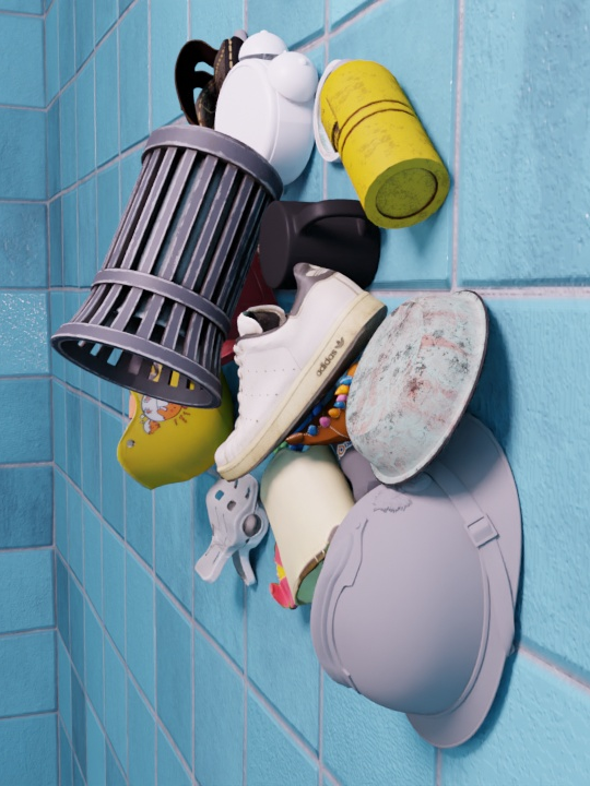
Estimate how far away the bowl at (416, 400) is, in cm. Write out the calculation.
Edges: (472, 291), (378, 480)
Real size across the view ≈ 15.6 cm
Apparent size = √((472 - 378)² + (480 - 291)²) = 211 px
Focal length ≈ 1000 px
Depth = focal length · real size / apparent size = 1000 · 15.6 / 211 = 73.9 cm
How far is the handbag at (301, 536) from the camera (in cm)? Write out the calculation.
Edges: (289, 449), (306, 604)
Real size across the view ≈ 14.3 cm
Apparent size = √((306 - 289)² + (604 - 449)²) = 156 px
Depth = focal length · real size / apparent size = 1000 · 14.3 / 156 = 91.7 cm
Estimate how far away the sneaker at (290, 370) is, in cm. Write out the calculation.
Edges: (374, 296), (219, 475)
Real size across the view ≈ 21.0 cm
Apparent size = √((374 - 219)² + (475 - 296)²) = 237 px
Depth = focal length · real size / apparent size = 1000 · 21.0 / 237 = 88.6 cm
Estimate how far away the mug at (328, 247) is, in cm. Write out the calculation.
Edges: (259, 244), (381, 244)
Real size across the view ≈ 10.8 cm
Apparent size = 381 - 259 = 122 px
Depth = focal length · real size / apparent size = 1000 · 10.8 / 122 = 88.5 cm
